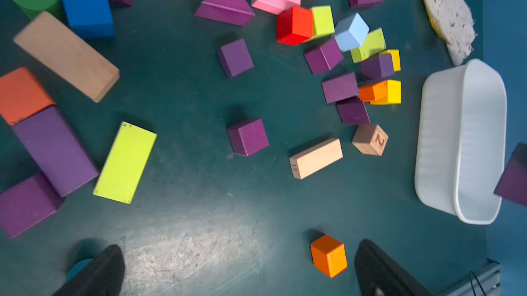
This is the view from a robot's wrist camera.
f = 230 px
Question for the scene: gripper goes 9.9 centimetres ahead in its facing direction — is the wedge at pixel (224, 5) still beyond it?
yes
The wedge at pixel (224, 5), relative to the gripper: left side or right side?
left
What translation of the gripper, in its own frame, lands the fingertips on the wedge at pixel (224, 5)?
left by 1.3 centimetres; up by 7.6 centimetres; forward by 18.1 centimetres
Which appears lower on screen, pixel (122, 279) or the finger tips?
pixel (122, 279)
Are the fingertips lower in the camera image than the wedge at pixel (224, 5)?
yes
